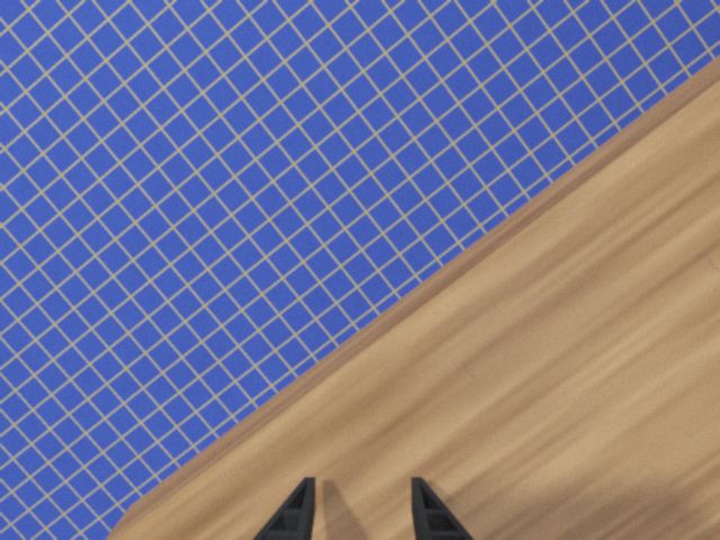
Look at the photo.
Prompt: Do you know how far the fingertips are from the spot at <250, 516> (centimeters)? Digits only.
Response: 3.4

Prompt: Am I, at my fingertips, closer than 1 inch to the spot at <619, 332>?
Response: No.

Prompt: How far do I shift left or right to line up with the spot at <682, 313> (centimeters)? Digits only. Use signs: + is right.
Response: +7.9

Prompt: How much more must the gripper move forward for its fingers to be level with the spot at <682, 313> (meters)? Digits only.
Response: 0.009

